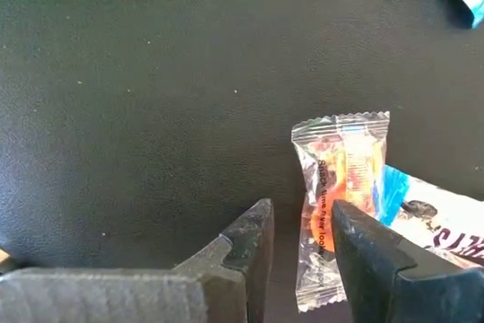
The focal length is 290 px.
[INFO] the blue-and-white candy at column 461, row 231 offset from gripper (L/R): 6.9 centimetres to the right
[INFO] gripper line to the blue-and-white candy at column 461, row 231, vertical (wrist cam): 1.5 centimetres down
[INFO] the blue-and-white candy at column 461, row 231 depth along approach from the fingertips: 1.2 centimetres
